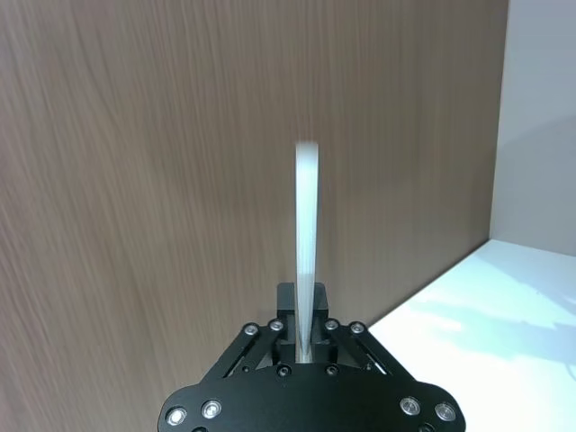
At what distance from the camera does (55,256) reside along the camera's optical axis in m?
0.228

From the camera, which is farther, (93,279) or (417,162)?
(417,162)

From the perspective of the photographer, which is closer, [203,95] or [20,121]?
[20,121]

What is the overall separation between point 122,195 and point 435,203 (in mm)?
454

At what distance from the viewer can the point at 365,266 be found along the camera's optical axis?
0.460 m

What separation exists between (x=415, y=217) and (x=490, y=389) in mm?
233

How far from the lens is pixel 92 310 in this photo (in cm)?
25.0

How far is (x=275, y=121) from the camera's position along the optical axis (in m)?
0.319

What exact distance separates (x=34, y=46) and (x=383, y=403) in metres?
0.250

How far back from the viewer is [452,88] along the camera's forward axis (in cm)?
50.1

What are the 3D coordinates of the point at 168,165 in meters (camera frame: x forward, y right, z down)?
(0.264, -0.089, -0.039)

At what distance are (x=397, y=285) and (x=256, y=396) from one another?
1.451 feet

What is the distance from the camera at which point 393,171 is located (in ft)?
1.489

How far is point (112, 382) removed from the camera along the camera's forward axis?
271 millimetres

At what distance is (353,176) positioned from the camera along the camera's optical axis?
40.5 cm

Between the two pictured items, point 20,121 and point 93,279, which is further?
point 93,279

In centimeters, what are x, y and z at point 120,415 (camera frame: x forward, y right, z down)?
(28.0, -13.3, 15.8)
